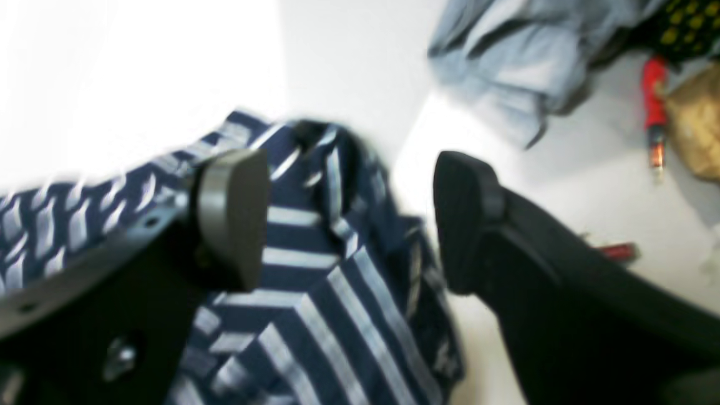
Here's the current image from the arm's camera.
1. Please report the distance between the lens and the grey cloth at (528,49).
Around 306 millimetres.
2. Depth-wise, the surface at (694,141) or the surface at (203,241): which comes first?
The surface at (203,241).
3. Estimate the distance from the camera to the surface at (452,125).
Around 320 millimetres.
